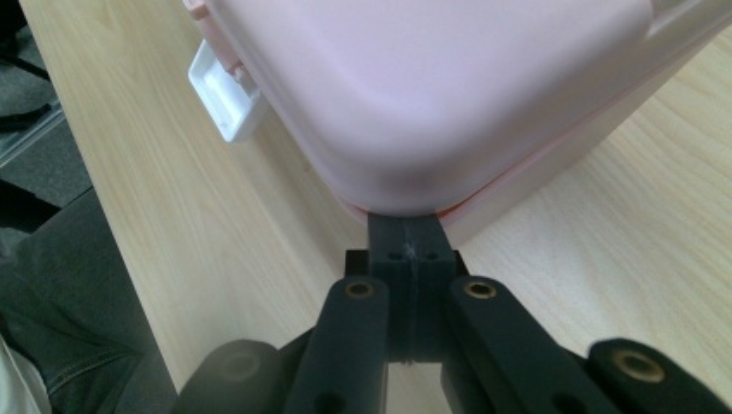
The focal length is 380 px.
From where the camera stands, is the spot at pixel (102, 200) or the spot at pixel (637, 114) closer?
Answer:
The spot at pixel (637, 114), I think.
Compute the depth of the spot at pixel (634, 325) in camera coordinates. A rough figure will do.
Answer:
Roughly 8 inches.
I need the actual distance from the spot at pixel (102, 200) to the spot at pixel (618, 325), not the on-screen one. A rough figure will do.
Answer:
Around 14 inches, point to point.
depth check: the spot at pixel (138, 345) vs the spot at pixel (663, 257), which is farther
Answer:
The spot at pixel (138, 345) is further.
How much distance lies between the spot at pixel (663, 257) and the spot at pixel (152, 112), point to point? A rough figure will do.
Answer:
I'd say 14 inches.
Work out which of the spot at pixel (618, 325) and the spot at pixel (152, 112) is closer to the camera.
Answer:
The spot at pixel (618, 325), I think.
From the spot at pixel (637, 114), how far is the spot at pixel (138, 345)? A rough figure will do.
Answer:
I get 18 inches.
